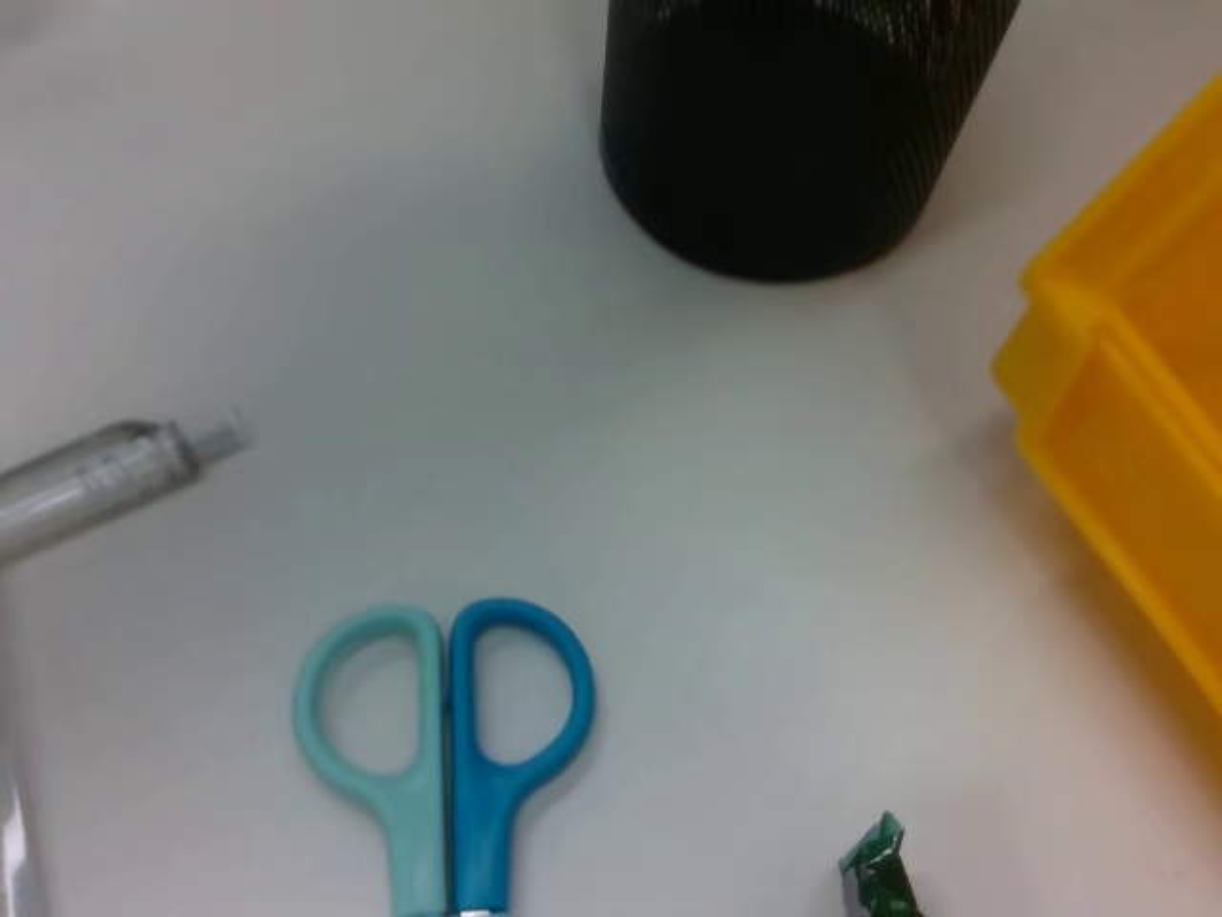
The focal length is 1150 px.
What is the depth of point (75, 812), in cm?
20.1
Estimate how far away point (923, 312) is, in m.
0.260
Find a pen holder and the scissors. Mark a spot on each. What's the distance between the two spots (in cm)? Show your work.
Pen holder: at (778, 132), depth ≈ 22.2 cm
Scissors: at (489, 791), depth ≈ 20.2 cm
Gap across the image ≈ 13.1 cm
Depth gap = 22.2 - 20.2 = 2.0 cm
Straight-line distance = √(gap across the image² + depth gap²) = √(13.1² + 2.0²) = 13.3 cm
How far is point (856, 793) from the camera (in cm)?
21.1
